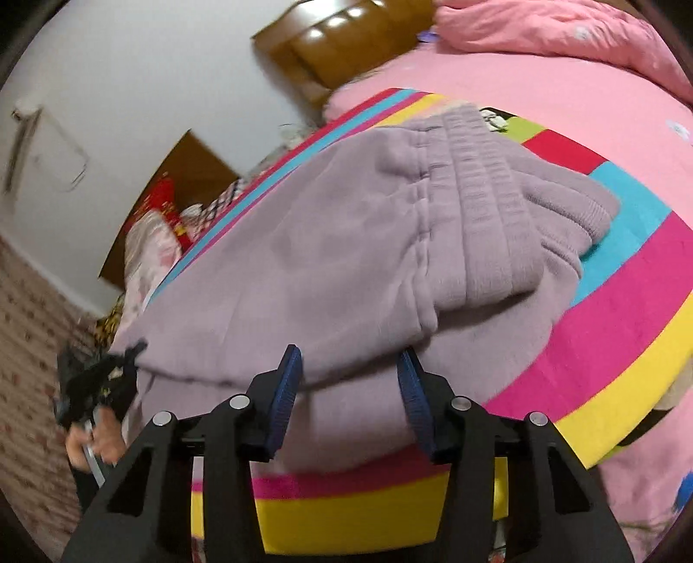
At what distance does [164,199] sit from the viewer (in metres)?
1.234

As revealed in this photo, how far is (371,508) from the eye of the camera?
0.342 feet

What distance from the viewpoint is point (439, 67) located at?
0.626 meters

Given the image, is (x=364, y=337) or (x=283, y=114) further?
(x=283, y=114)

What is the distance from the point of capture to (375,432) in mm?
112

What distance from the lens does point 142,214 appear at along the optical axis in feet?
3.957

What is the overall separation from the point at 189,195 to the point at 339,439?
1776mm

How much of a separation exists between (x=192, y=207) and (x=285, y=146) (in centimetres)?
70.2

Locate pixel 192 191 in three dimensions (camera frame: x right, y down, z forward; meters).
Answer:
(-0.984, -0.613, 1.411)

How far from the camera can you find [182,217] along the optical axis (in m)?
1.304

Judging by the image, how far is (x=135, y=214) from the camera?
125.5 centimetres

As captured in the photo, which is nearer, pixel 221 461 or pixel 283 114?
pixel 221 461

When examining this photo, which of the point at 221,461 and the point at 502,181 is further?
the point at 502,181

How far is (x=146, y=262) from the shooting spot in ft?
3.744

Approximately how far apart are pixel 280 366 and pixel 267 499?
0.122 meters

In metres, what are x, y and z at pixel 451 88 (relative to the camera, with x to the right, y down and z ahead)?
(0.262, -0.508, 0.500)

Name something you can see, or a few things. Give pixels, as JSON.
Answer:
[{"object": "soft lilac fleece pants", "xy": [347, 259]}]

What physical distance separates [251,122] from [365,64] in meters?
0.720
